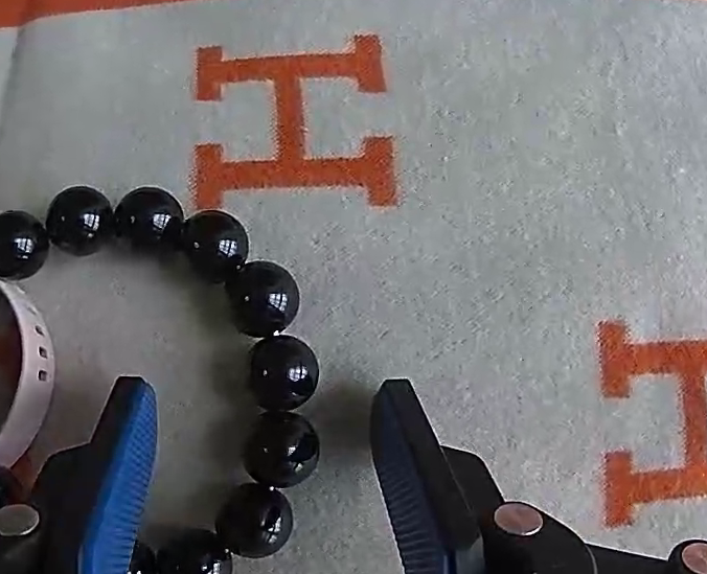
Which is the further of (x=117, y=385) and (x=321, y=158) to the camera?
(x=321, y=158)

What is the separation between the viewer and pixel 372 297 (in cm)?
13.6

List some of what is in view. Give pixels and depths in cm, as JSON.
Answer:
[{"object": "pink watch", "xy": [33, 348], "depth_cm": 12.5}]

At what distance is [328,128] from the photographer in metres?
0.14

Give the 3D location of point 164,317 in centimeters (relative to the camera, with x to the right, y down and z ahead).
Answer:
(-4.1, 0.7, 13.7)

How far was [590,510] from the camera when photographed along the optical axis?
125 millimetres

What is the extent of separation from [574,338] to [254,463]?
71 mm

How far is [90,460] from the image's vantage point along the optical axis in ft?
0.29

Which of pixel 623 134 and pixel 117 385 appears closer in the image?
pixel 117 385

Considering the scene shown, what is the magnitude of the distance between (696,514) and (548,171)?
0.280 feet

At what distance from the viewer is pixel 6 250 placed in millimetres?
125

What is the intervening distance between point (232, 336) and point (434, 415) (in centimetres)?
4.6

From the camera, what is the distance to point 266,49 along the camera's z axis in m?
0.15

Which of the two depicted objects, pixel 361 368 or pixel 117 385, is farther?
pixel 361 368

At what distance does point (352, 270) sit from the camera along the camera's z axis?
0.14 m

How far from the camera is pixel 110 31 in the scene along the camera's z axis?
0.501ft

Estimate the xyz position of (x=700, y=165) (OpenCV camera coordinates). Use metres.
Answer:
(0.086, -0.028, 0.139)

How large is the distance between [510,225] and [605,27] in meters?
0.06
